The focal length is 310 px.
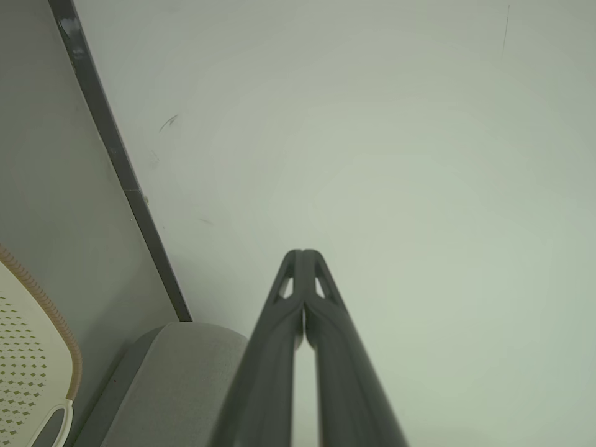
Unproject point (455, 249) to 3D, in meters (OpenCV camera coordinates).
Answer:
(0.434, 0.071, 0.825)

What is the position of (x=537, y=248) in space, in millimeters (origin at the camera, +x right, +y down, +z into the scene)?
(656, 68, 799)

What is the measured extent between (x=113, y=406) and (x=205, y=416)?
188 millimetres

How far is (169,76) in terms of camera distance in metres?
0.654

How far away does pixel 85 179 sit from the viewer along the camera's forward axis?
696mm

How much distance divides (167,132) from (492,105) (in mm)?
738

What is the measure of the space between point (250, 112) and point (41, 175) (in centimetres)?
43.2

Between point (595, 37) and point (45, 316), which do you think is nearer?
point (45, 316)

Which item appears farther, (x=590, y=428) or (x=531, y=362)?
(x=590, y=428)

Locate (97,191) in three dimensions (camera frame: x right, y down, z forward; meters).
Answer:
(-0.483, -0.078, 0.735)

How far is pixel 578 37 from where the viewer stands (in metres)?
0.543

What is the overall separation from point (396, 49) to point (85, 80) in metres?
0.675

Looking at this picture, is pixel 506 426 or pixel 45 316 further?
pixel 506 426

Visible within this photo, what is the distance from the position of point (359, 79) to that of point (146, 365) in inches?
30.40

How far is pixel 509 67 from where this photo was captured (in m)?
0.585

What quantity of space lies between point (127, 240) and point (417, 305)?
0.874 meters

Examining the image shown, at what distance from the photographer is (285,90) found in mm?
656

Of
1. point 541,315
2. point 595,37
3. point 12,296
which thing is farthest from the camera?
point 541,315

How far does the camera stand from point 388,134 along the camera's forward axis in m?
0.685

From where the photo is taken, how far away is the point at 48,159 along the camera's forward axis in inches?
23.55

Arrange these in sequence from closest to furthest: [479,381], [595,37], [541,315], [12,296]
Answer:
[12,296] < [595,37] < [541,315] < [479,381]

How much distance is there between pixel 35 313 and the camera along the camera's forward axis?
0.408 m

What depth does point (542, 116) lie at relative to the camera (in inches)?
24.71
